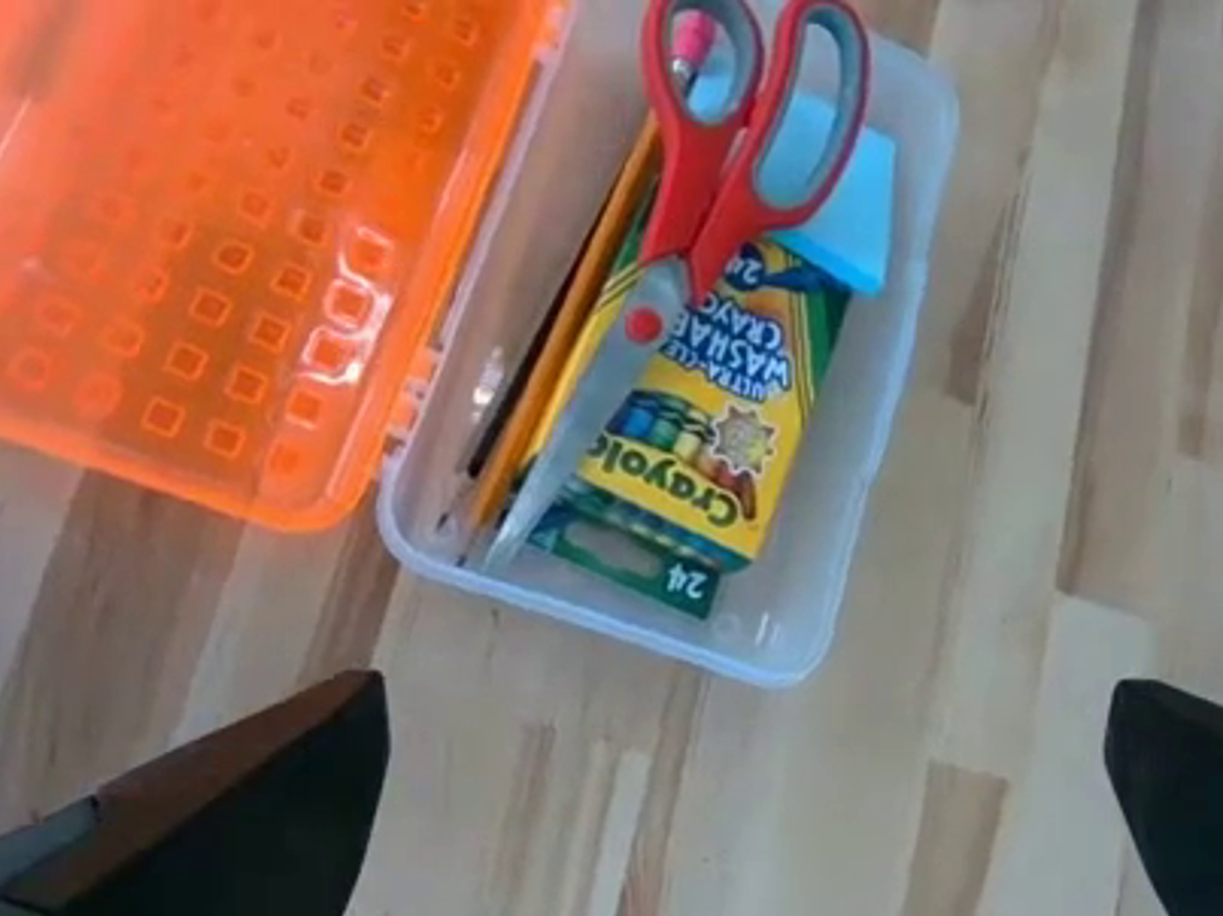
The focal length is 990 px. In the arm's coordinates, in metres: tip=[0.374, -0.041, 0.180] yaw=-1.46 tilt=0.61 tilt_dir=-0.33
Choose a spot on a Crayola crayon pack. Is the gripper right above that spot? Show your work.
Crayola crayon pack: at (696, 426)
Spot straight below the gripper: (529, 742)
Error right in the image ≈ 0.041 m
Error up in the image ≈ 0.091 m
Image right, in the arm's axes = (cos(yaw), sin(yaw)) = (cos(-1.46), sin(-1.46)) = (0.111, -0.994)
Image up, in the arm's axes = (-sin(yaw), cos(yaw)) = (0.994, 0.111)
Move = error right · image right + error up · image up = 0.041 · (0.111, -0.994) + 0.091 · (0.994, 0.111) = (0.095, -0.031) m
New position = tip + move = (0.374, -0.041) + (0.095, -0.031) = (0.469, -0.072) m
Distance to move = √(0.095² + (-0.031)²) = 0.100 m
Lined up (within 0.02 m)? 0.100 ≥ 0.02, so no
